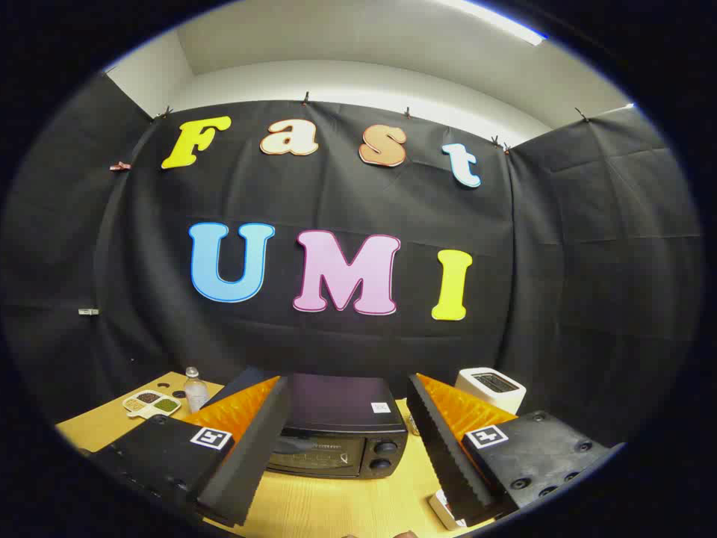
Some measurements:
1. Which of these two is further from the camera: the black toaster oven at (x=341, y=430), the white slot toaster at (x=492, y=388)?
It would be the white slot toaster.
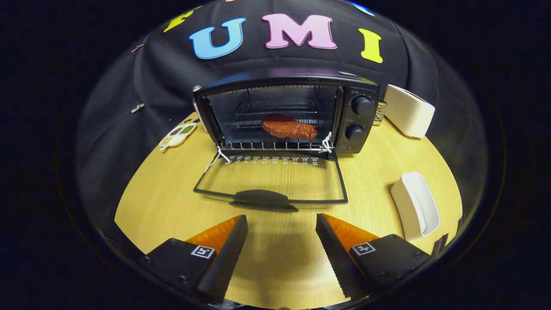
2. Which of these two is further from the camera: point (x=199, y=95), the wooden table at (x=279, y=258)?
It would be point (x=199, y=95).
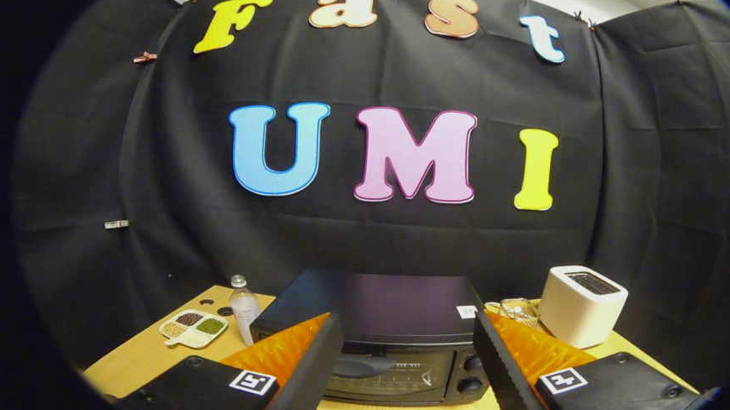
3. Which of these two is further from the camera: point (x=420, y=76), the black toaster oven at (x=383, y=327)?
It would be point (x=420, y=76).
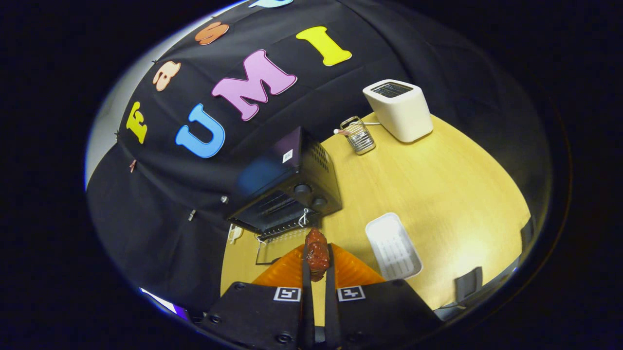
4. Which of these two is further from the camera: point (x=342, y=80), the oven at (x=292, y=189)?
It would be point (x=342, y=80).
